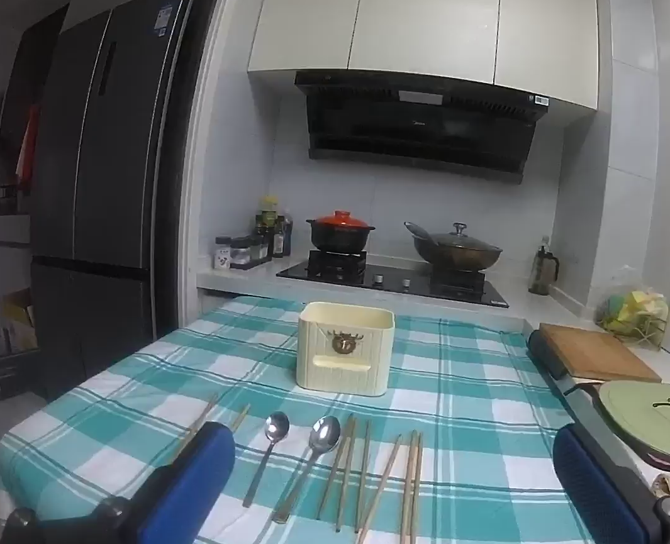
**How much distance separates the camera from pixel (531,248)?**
Approximately 58.2 in.

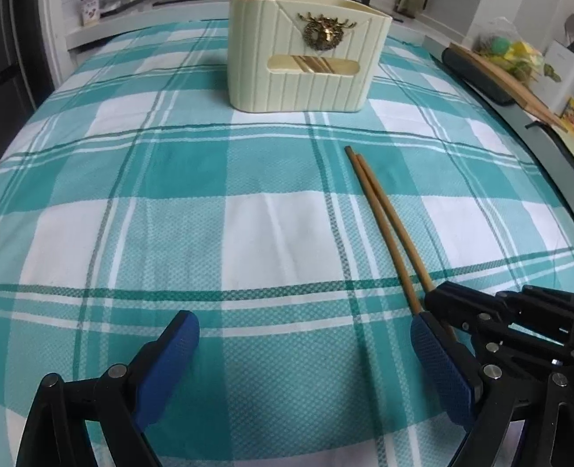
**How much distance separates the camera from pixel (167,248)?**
Approximately 6.6 in.

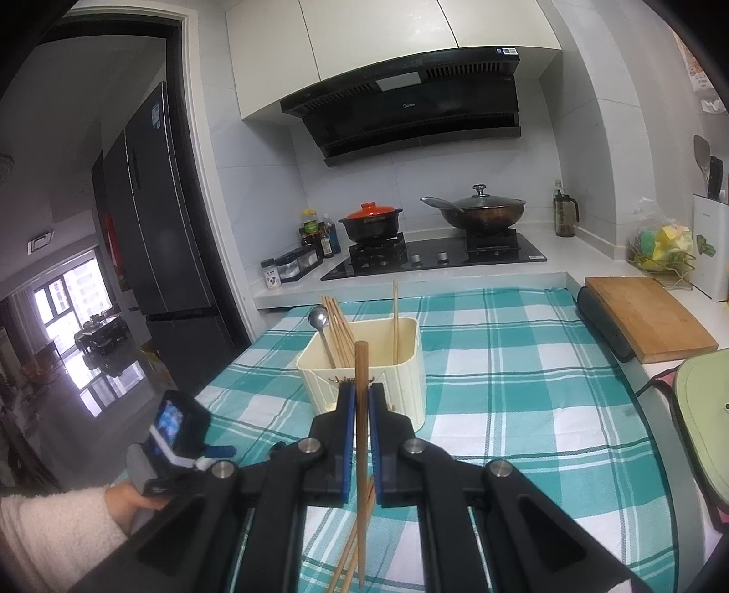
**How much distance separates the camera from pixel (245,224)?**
Approximately 36.9 in.

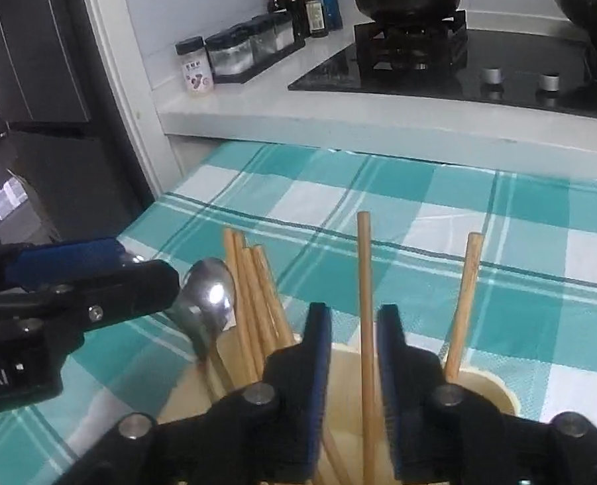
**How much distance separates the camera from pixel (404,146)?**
Approximately 19.7 in.

